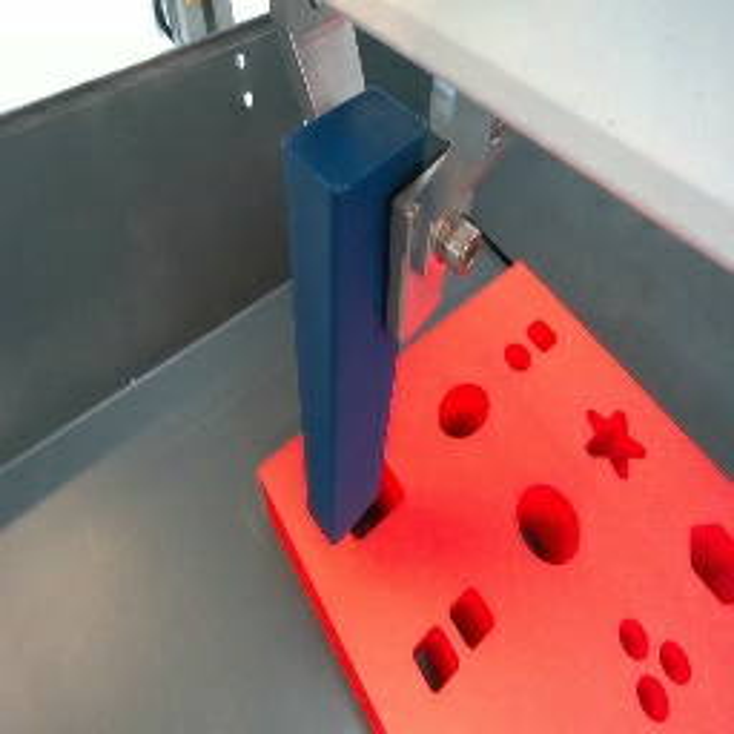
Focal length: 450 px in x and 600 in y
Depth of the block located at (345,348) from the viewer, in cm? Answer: 13.9 centimeters
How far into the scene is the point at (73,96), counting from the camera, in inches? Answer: 10.0 inches
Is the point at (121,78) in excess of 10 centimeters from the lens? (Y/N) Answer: Y
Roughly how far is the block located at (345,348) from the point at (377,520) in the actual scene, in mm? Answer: 162 millimeters
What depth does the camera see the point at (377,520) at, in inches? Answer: 11.1 inches
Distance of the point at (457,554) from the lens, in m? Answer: 0.243 meters
